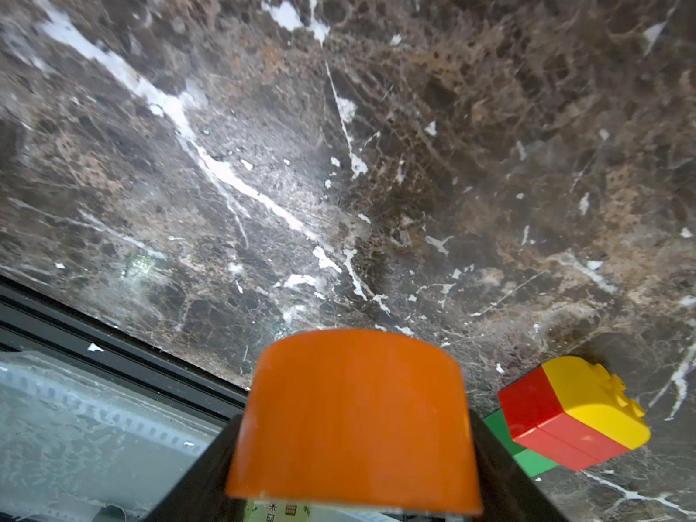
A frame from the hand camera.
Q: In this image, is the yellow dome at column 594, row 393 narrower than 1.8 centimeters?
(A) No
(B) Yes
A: (A) No
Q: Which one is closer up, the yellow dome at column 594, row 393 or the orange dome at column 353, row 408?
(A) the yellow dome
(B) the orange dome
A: (B) the orange dome
